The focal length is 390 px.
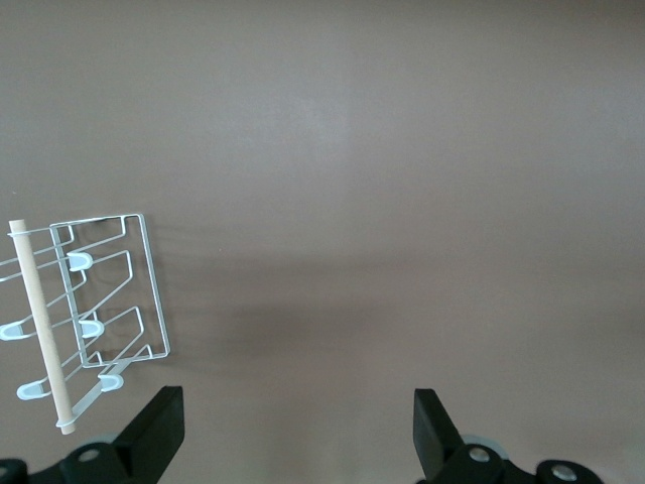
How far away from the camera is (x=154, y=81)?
1.800 feet

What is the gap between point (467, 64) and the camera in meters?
0.572

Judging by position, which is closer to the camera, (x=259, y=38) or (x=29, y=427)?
(x=259, y=38)

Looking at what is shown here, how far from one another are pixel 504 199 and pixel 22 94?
2.367ft

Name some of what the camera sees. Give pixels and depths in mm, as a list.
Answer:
- rack (91,329): 454 mm

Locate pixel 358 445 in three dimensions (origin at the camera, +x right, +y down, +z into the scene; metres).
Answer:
(0.056, 0.344, 0.672)

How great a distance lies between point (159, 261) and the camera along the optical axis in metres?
0.595

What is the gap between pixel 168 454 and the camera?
13.7cm

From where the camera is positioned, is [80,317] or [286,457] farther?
[286,457]

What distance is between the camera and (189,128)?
0.563m

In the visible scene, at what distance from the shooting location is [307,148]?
57.9 cm

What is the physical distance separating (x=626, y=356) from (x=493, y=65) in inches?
21.51

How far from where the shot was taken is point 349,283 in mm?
620

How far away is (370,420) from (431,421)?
1.956 ft

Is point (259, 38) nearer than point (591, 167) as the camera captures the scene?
Yes

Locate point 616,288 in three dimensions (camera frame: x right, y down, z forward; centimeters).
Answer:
(48.9, 7.2, 65.1)

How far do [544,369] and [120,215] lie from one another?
737mm

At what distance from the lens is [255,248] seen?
600 millimetres
